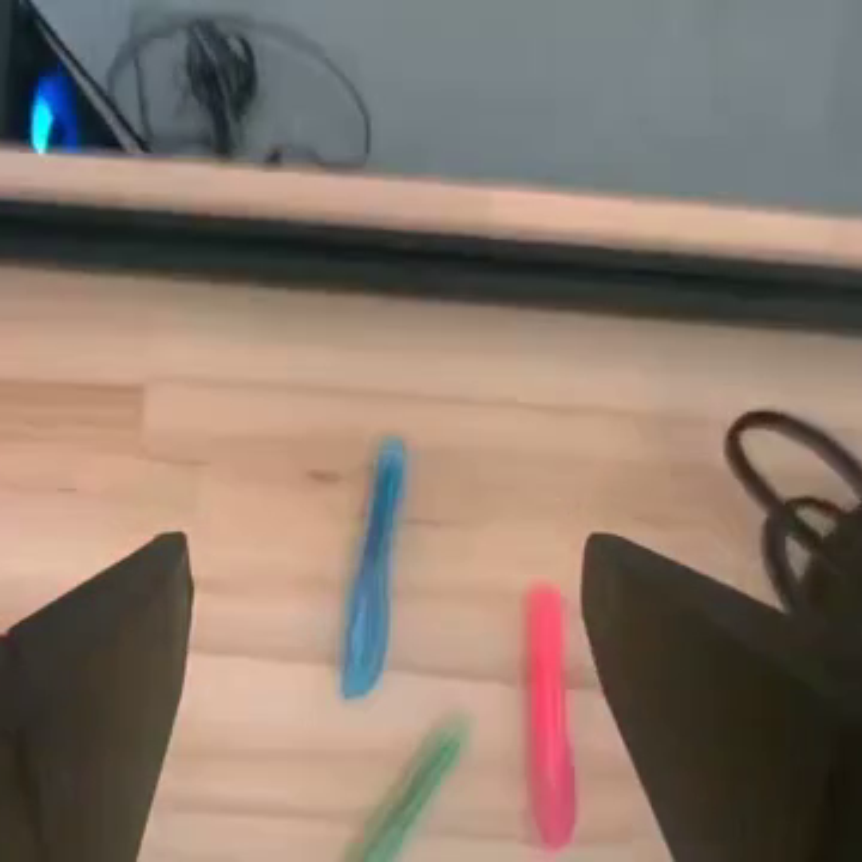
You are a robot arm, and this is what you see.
Is the pink marker at x=551, y=769 inside a full-height crop that spans from the image's right edge to the gripper?
yes

If this image were mirrored left-to-right, would the pink marker at x=551, y=769 then be to the right or left of the blue marker at x=365, y=645?
left

